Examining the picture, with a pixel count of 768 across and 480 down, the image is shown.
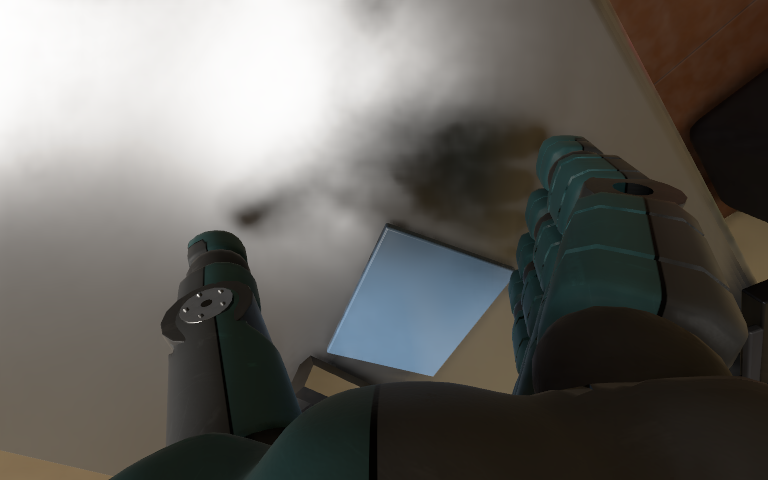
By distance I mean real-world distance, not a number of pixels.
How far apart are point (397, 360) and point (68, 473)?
2405 mm

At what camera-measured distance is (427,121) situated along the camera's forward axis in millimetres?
171

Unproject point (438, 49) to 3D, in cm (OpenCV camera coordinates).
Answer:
(2.8, -9.9, 15.3)

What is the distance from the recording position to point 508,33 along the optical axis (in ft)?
0.493

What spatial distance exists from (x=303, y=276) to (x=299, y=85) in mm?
132

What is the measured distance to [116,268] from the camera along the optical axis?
216 mm

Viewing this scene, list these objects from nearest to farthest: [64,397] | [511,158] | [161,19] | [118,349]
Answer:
[161,19] → [511,158] → [118,349] → [64,397]

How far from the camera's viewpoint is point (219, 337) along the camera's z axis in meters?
0.096

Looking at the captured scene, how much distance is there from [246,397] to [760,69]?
1411mm

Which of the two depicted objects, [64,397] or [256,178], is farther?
[64,397]

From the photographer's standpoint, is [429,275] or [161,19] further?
[429,275]

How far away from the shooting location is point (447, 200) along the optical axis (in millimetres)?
198

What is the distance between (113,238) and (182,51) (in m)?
0.138

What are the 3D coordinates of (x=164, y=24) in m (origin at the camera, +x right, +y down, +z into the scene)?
(-0.107, -0.105, 0.143)

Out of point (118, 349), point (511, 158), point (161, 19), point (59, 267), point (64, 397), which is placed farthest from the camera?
point (64, 397)

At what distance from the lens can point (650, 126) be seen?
0.178 metres

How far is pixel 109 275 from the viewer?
21.9 cm

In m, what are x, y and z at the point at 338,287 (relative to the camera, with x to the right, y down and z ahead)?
(-0.036, 0.038, 0.234)

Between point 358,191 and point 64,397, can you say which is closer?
point 358,191

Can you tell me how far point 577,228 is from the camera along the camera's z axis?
0.234ft

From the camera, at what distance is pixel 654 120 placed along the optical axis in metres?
0.176

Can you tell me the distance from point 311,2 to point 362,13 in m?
0.025

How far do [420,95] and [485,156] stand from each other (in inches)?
2.18
